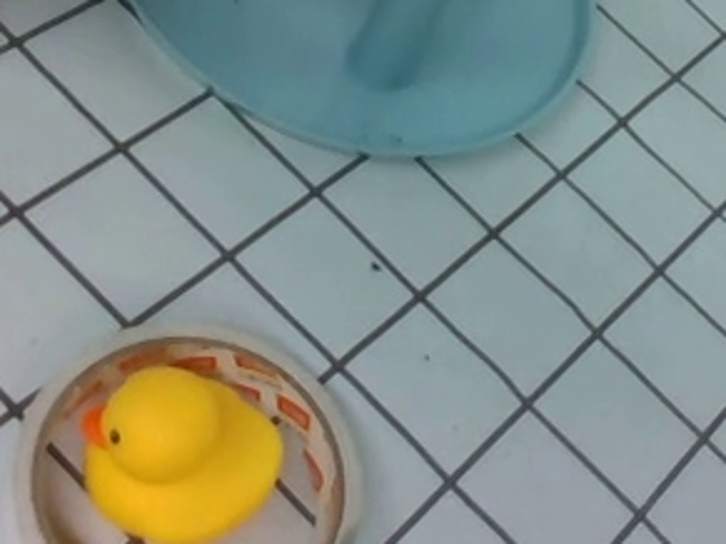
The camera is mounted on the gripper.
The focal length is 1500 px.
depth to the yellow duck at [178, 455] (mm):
375
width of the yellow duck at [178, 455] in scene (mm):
45
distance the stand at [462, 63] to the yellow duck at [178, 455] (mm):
202
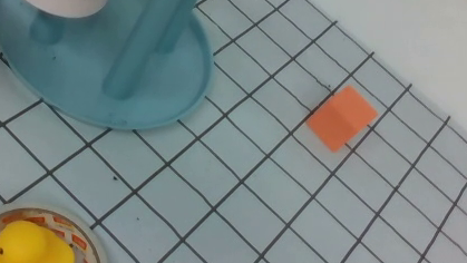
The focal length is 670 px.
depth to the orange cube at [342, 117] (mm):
553
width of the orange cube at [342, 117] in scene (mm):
50
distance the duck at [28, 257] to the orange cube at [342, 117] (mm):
299
